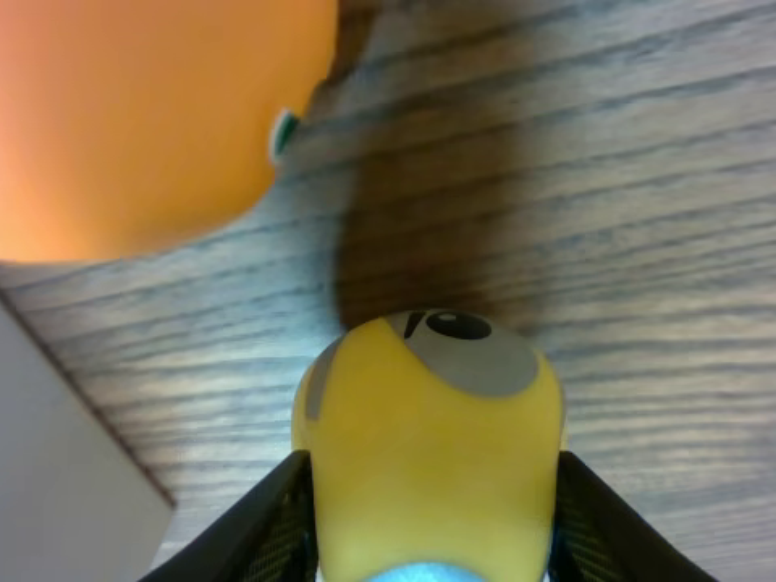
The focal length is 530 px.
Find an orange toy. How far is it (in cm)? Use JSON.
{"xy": [109, 110], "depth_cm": 4.9}
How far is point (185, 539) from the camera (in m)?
0.167
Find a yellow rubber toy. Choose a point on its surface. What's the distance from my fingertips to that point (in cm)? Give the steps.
Where the fingertips would meet: pixel (424, 481), depth ≈ 9.5 cm
Yellow rubber toy: pixel (427, 406), depth ≈ 8.1 cm
Ahead = object depth - fingertip depth = 8.1 - 9.5 = -1.4 cm
Right of the fingertips ≈ 0.1 cm
Down from the fingertips ≈ -1.7 cm
Total distance = sqrt(ahead^2 + right^2 + down^2) = sqrt((-1.4)^2 + 0.1^2 + (-1.7)^2) = 2.2 cm
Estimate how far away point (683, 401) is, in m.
0.141
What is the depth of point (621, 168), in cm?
10.9
